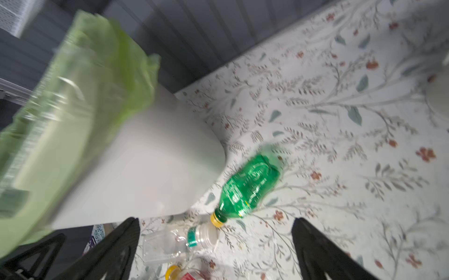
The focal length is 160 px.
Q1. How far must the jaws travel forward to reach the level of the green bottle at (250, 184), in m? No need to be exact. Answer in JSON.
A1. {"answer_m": 0.15}

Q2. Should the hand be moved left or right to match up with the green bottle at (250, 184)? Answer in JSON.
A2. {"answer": "right"}

